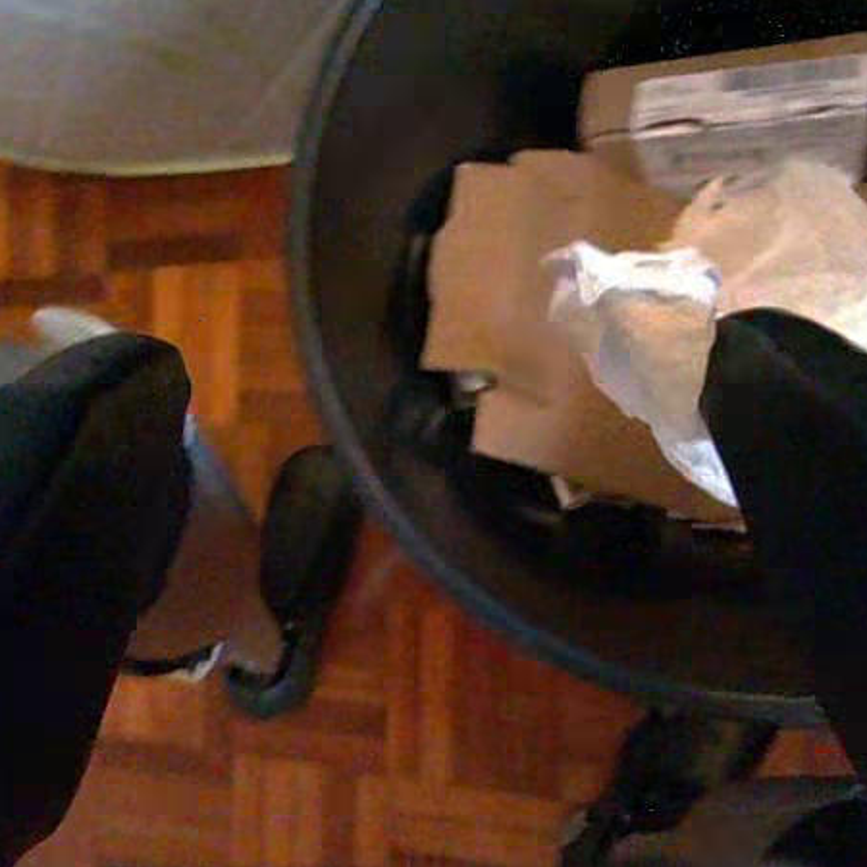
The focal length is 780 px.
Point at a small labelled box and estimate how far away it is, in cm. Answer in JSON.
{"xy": [754, 95], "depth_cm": 32.7}
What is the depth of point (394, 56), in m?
0.270
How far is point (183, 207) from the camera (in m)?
0.613
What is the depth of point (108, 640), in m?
0.079
